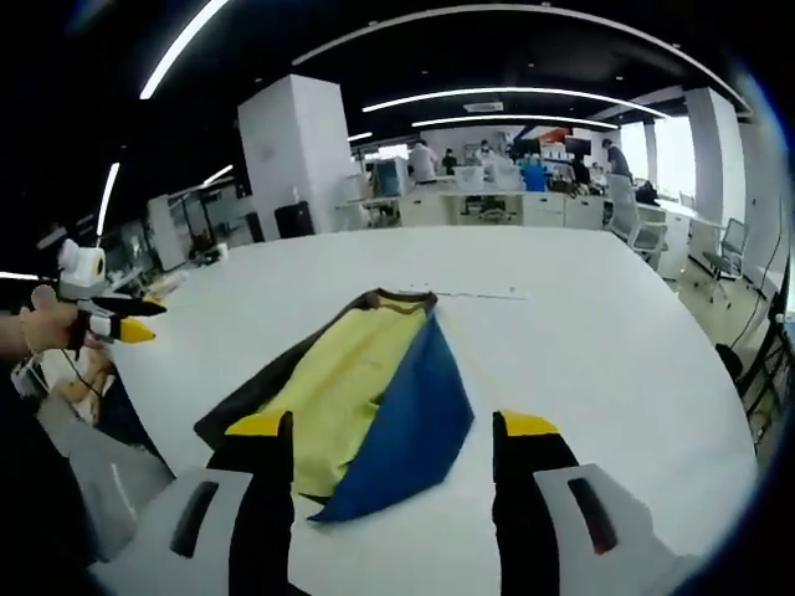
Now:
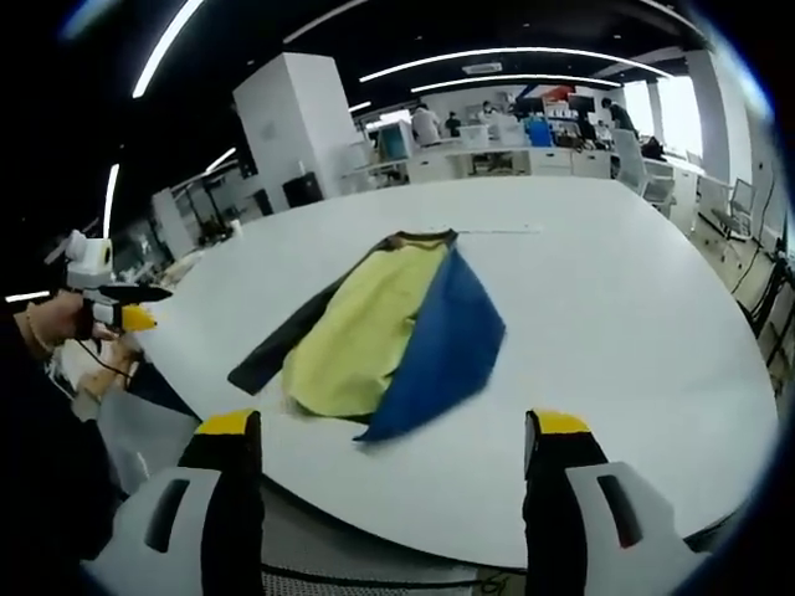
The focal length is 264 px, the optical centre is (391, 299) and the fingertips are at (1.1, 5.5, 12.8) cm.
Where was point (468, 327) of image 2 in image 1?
[437, 408]
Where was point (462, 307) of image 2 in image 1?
[433, 384]
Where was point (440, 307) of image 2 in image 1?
[410, 382]
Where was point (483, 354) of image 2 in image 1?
[448, 443]
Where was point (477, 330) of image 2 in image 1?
[445, 414]
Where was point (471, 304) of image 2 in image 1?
[442, 382]
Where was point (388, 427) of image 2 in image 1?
[345, 509]
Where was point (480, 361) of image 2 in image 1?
[443, 452]
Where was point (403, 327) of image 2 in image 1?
[366, 408]
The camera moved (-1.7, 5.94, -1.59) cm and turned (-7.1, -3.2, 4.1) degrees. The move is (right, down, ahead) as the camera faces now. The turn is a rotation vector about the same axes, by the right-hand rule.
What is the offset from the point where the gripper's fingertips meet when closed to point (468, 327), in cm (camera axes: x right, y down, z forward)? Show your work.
Same point in image 1: (437, 408)
Lens distortion: too large to triangulate
Estimated depth: about 31.7 cm
Right of the camera: about 9.6 cm
Down from the camera: about 3.4 cm
Offset = (right, down, depth) - fingertips = (9.6, 3.4, 31.7) - (1.1, 5.5, 12.8) = (8.5, -2.1, 18.9) cm
Between the fingers? no
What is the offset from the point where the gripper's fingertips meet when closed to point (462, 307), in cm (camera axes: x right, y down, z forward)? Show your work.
Same point in image 1: (433, 384)
Lens distortion: too large to triangulate
Estimated depth: about 34.4 cm
Right of the camera: about 9.5 cm
Down from the camera: about 1.0 cm
Offset = (right, down, depth) - fingertips = (9.5, 1.0, 34.4) - (1.1, 5.5, 12.8) = (8.4, -4.5, 21.6) cm
Between the fingers? no
